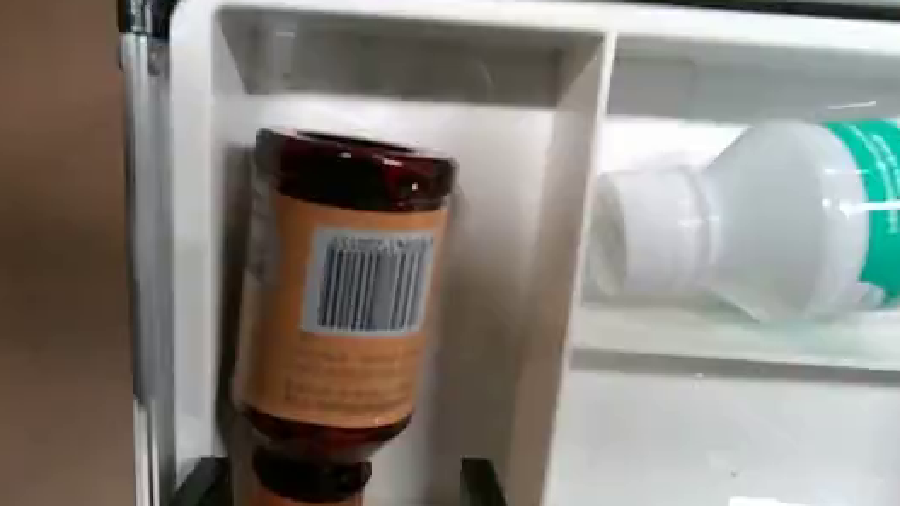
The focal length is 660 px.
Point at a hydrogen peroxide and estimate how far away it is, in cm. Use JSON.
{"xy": [779, 220], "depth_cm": 13.5}
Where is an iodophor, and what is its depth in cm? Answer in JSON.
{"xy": [341, 317], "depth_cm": 13.3}
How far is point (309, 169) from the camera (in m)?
0.12
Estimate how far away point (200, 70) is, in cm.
12.7
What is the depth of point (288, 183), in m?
0.13
